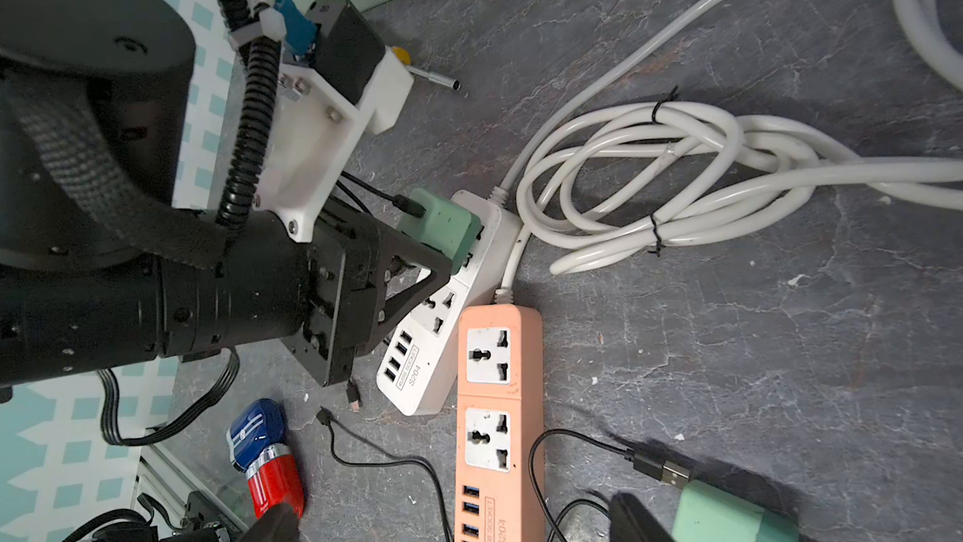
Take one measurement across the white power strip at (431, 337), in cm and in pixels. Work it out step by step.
Physical span ≈ 15.9 cm
Opposite edges: (399, 410), (492, 204)
Apparent span = √((492 − 399)² + (410 − 204)²) = 226 px
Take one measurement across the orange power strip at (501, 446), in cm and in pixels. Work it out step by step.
Physical span ≈ 5.0 cm
Opposite edges: (457, 446), (531, 446)
Apparent span = 531 − 457 = 74 px
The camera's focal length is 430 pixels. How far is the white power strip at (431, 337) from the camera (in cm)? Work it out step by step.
Depth = focal length × physical span ÷ apparent span = 430 × 15.9 ÷ 226 = 30.3 cm
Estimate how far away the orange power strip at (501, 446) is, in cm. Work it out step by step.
Depth = focal length × physical span ÷ apparent span = 430 × 5.0 ÷ 74 = 29.1 cm
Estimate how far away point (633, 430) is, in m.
0.253
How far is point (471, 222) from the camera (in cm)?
26.6
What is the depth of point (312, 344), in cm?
20.4
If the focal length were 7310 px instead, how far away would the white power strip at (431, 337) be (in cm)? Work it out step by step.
Depth = focal length × physical span ÷ apparent span = 7310 × 15.9 ÷ 226 = 514.3 cm
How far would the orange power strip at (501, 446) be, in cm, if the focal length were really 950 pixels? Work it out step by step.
Depth = focal length × physical span ÷ apparent span = 950 × 5.0 ÷ 74 = 64.2 cm
